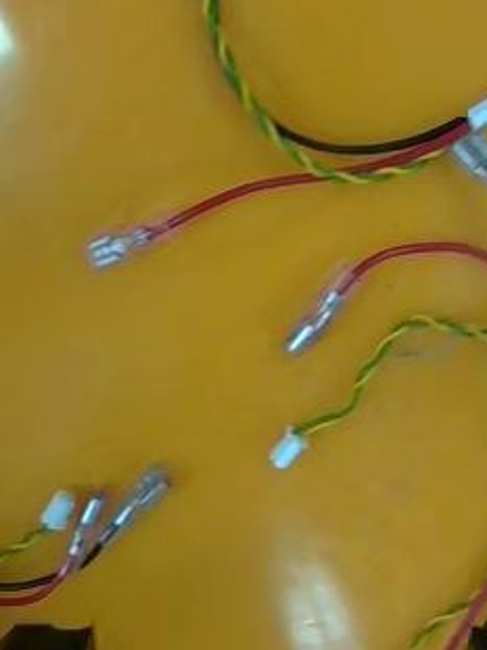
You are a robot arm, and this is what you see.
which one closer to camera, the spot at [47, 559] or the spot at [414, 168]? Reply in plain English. It's the spot at [414, 168].
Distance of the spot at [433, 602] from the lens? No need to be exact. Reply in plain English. The spot at [433, 602] sits about 21 cm away.
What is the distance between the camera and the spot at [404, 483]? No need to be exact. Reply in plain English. Depth: 20 cm.
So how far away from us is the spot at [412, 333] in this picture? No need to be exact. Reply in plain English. Close to 18 cm.
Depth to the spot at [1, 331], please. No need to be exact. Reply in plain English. I'd estimate 19 cm.
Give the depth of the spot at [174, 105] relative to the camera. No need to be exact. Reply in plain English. Around 17 cm.
